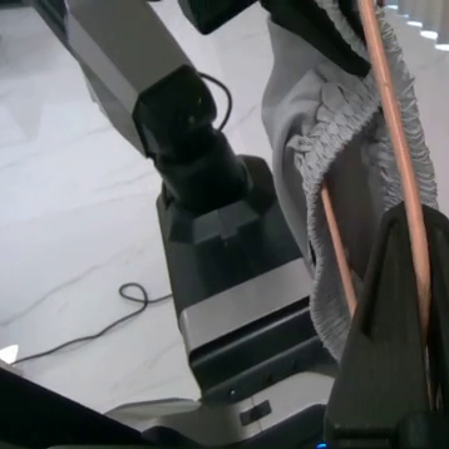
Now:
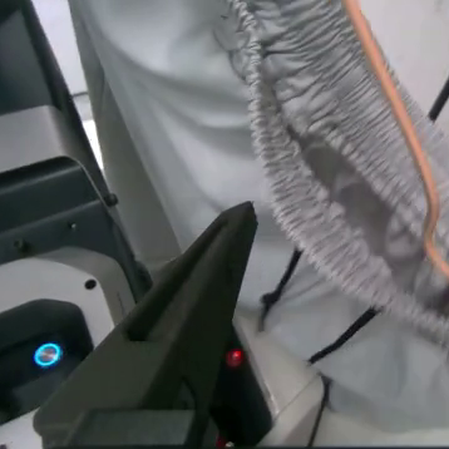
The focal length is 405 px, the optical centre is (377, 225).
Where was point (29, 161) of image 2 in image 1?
[293, 301]
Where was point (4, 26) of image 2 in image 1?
[264, 212]
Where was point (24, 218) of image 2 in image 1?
[287, 346]
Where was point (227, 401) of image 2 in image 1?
out of view
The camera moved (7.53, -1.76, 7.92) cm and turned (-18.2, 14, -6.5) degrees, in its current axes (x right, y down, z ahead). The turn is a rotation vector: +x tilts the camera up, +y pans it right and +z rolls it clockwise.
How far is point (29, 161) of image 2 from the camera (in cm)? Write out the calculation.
In image 1: (293, 301)
Lens distortion: too large to triangulate
Depth ≈ 29.4 cm
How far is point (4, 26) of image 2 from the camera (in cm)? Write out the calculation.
In image 1: (264, 212)
Lens distortion: too large to triangulate
Depth ≈ 34.0 cm
